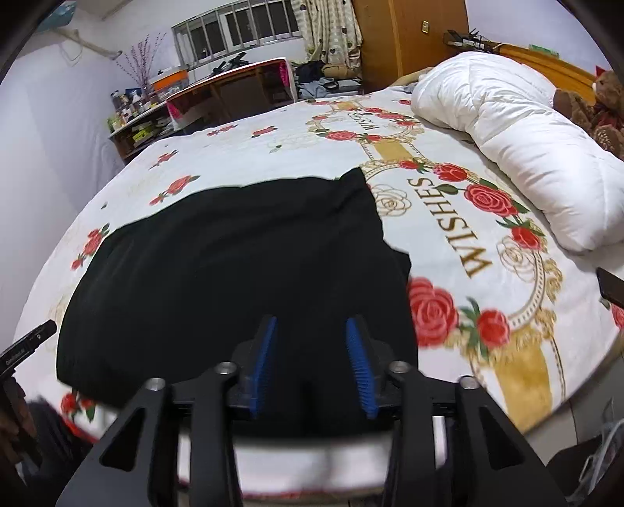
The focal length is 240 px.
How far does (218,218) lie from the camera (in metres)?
0.265

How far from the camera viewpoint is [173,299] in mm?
206

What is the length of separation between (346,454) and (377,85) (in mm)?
1892

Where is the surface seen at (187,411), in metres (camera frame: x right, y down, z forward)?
(-0.041, 0.050, 0.061)

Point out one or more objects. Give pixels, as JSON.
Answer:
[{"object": "puffy quilted duvet", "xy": [519, 156]}]

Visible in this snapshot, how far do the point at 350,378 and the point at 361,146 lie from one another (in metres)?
0.591

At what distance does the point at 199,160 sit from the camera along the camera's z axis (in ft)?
2.392

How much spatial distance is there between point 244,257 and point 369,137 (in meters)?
0.588

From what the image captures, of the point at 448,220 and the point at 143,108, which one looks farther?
the point at 143,108

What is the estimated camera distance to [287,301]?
19.9 cm

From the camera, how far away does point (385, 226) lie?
1.178 feet

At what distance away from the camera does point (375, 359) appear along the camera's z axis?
80mm

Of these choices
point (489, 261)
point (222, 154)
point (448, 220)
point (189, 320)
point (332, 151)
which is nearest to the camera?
point (189, 320)

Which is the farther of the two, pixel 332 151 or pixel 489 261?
pixel 332 151

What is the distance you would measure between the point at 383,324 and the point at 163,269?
0.231m

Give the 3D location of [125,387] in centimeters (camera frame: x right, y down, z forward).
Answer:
(-18.7, 12.8, 16.3)

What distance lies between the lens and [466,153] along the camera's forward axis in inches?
19.83

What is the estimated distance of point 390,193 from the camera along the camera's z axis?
0.420 m
